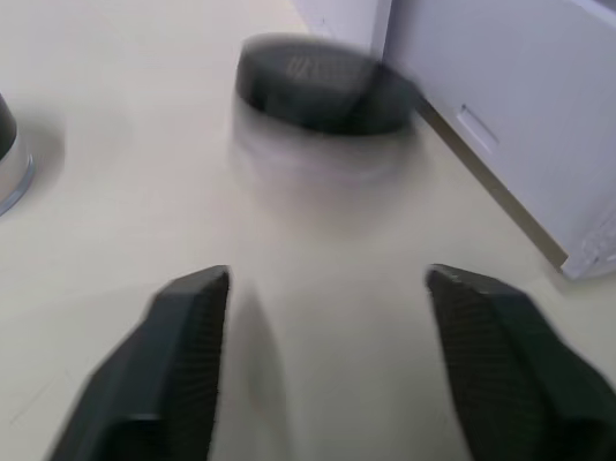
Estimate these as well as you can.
quick q: point x=257, y=414 under 4 cm from the cam? Return JSON.
Answer:
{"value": false}
Say whether point x=497, y=339 sits closer to the lens than point x=472, y=189 does. Return JSON.
Answer:
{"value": true}
does point x=480, y=242 sit further than 20 cm away from the lens
Return JSON.
Answer:
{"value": false}
How much further from the lens than point x=246, y=193 is point x=419, y=57 (centimeters)? Return JSON.
Answer:
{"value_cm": 2}
distance camera point x=328, y=408
Measure in centimeters. Return JSON.
Answer:
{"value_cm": 9}
Distance, point x=472, y=189 to point x=257, y=414 (centimeters)? Return JSON.
Answer:
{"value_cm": 10}
